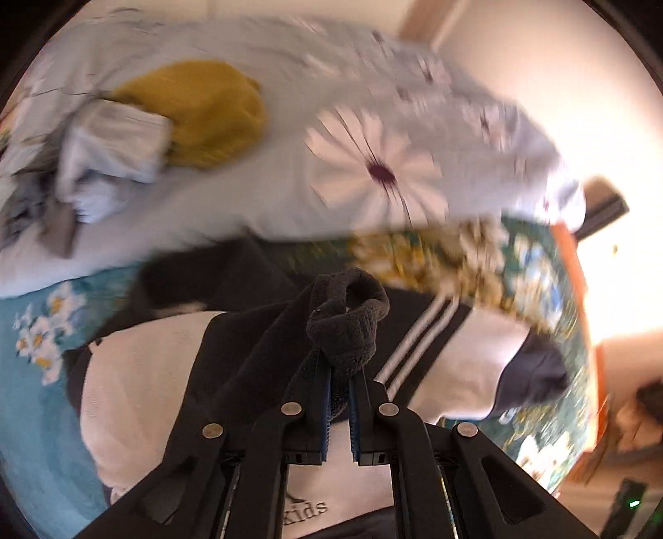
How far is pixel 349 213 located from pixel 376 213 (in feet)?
0.117

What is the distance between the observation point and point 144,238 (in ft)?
0.763

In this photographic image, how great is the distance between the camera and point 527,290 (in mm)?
367

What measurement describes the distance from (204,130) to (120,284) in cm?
21.6

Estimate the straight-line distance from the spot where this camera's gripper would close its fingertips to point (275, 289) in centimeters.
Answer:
13.7

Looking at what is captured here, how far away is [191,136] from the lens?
0.761 ft

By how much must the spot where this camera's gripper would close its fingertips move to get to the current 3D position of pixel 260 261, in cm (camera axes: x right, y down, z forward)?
(-7.5, -5.6, 11.7)

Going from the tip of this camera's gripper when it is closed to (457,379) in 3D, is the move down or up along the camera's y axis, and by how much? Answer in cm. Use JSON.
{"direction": "down", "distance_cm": 8.2}

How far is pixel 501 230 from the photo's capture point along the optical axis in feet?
1.294

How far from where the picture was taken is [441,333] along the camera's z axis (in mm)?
275

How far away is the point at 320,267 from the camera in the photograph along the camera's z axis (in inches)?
11.61

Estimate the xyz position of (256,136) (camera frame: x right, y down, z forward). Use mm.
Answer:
(-97, -180, 267)

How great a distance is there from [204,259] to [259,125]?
0.593ft

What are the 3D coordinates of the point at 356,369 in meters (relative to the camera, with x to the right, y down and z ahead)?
(0.009, 0.036, 0.100)

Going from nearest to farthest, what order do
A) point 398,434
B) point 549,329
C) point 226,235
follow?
point 398,434, point 226,235, point 549,329

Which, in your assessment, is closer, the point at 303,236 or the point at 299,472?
the point at 299,472

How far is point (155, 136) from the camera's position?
200 mm

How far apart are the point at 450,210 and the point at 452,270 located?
3.39 inches

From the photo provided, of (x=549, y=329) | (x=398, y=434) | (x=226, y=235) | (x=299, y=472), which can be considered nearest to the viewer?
(x=398, y=434)

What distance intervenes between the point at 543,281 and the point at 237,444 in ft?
1.834

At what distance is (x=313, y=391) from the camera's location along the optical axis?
0.083 meters

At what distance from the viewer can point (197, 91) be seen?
21.3 centimetres

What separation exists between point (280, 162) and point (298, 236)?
0.300 feet

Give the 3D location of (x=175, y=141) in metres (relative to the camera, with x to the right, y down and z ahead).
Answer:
(-0.193, -0.170, 0.227)

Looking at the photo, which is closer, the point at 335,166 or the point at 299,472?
the point at 299,472

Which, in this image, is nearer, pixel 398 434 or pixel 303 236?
pixel 398 434

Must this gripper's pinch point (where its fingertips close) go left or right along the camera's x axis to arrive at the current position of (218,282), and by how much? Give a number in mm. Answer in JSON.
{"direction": "left", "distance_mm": 118}
